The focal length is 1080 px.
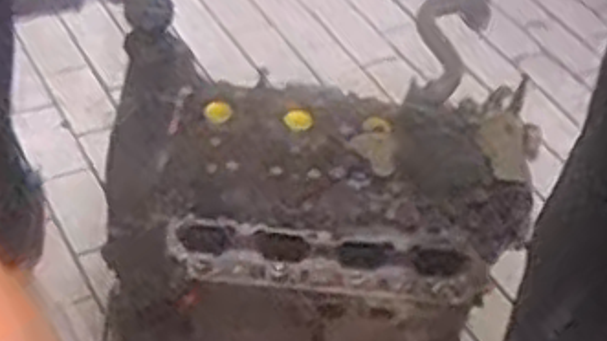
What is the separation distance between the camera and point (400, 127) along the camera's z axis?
3.808 feet

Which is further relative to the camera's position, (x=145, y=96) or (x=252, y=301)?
(x=252, y=301)

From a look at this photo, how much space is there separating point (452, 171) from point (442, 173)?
11 millimetres

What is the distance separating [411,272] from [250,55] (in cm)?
131.1

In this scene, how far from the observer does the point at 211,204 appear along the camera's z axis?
1.104 meters

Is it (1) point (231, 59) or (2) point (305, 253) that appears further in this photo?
(1) point (231, 59)

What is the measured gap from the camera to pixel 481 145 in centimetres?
115.5

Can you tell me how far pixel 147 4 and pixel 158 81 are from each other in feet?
0.287

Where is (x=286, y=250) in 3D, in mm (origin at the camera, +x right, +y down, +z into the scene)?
(-19, 90, 1209)

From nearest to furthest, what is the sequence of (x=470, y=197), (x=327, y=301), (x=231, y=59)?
(x=470, y=197) → (x=327, y=301) → (x=231, y=59)

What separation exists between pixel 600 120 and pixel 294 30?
181.9 cm

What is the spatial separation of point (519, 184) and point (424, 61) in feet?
4.222

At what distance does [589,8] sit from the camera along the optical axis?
258.5cm

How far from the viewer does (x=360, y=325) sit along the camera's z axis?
50.99 inches

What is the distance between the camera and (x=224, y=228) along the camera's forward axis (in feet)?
3.894

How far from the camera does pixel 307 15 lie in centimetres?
252.1

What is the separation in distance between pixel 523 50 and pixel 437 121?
1456mm

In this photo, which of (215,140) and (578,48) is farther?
(578,48)

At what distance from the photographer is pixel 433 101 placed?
4.006 ft

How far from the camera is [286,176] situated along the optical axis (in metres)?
1.131

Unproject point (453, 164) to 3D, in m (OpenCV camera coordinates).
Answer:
(0.158, -0.007, 1.132)

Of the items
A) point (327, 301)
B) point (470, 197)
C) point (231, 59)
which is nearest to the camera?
point (470, 197)

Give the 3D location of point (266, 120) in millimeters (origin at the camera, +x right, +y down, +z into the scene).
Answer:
(-40, -55, 1190)
